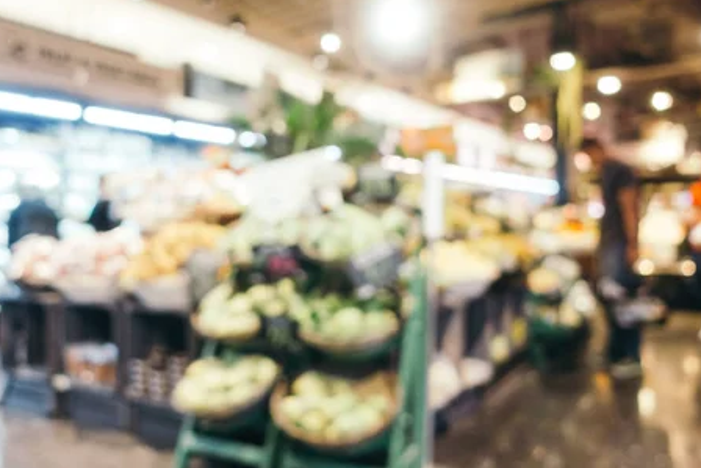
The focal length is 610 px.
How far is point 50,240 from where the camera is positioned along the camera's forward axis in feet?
15.3

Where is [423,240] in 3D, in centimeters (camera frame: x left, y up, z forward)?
(-40, -3, 339)

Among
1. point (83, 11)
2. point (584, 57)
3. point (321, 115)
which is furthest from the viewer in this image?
point (584, 57)

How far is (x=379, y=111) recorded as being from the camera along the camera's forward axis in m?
10.9

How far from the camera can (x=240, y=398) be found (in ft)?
9.97

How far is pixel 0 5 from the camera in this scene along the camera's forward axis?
5.70 metres

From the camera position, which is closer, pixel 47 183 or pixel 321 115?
pixel 321 115

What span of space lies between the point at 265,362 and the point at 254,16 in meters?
5.71

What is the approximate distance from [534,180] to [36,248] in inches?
510

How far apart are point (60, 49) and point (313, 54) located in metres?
4.23

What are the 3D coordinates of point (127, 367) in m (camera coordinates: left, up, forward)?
(1.41, -0.84, 3.88)

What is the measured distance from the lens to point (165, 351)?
12.8ft

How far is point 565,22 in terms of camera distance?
7380 mm

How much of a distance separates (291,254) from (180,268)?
0.90 m

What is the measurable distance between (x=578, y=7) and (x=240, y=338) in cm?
644

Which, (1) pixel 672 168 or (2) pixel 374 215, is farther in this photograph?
(1) pixel 672 168

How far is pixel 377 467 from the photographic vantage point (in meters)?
3.10

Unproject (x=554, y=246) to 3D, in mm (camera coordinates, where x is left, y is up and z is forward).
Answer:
(-2081, -123, 6376)

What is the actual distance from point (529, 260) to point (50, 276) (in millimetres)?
3803

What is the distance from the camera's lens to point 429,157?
3100 millimetres

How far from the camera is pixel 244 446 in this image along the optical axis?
10.6ft

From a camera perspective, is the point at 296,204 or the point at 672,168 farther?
the point at 672,168

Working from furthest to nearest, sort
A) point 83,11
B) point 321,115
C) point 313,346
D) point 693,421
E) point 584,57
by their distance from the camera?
point 584,57 > point 83,11 > point 693,421 > point 321,115 > point 313,346
